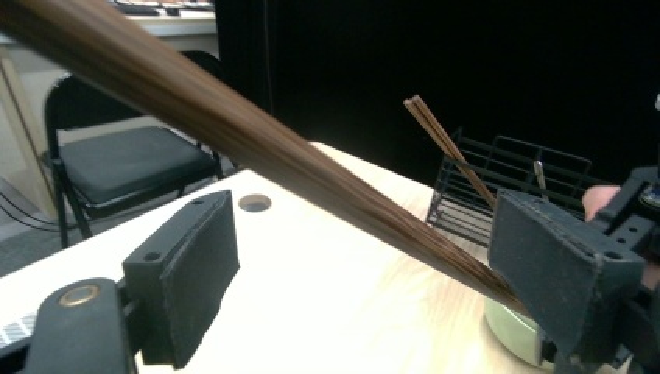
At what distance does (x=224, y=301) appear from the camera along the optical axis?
356 mm

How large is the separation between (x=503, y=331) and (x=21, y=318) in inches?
17.97

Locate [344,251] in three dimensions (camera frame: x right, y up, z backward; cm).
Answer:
(1.8, -8.5, -44.4)

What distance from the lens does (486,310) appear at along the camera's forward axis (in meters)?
0.349

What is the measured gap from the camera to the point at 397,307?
37.5 cm

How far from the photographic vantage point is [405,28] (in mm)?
1060

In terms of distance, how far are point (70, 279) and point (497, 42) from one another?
3.367ft

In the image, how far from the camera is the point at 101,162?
3.185 ft

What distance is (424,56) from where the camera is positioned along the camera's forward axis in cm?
105.4

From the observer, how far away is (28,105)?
1.149 metres

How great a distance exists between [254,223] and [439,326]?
267 mm

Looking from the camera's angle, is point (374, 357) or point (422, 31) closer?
point (374, 357)

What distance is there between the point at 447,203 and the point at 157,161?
0.857m

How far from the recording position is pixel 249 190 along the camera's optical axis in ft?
1.765

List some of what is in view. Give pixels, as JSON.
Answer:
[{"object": "chopstick", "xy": [257, 144]}]

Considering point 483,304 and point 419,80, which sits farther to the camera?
point 419,80

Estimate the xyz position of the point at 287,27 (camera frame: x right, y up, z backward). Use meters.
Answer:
(-0.178, 0.651, -1.374)

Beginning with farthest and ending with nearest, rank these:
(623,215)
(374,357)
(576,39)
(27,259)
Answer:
1. (27,259)
2. (576,39)
3. (374,357)
4. (623,215)
